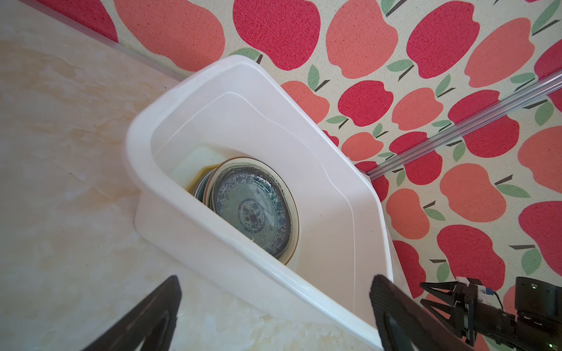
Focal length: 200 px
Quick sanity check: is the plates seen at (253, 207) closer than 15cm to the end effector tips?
No.

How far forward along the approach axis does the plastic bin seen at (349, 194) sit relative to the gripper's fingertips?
24.4cm.

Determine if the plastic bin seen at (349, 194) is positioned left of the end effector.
No.

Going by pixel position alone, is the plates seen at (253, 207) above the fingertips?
Yes.

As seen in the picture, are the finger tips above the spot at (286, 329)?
Yes.

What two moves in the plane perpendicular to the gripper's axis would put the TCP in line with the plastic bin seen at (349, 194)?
Right: 13.4cm, then down: 11.0cm.

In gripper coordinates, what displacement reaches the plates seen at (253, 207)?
Left: 4.0cm, then down: 10.8cm, then forward: 20.4cm.

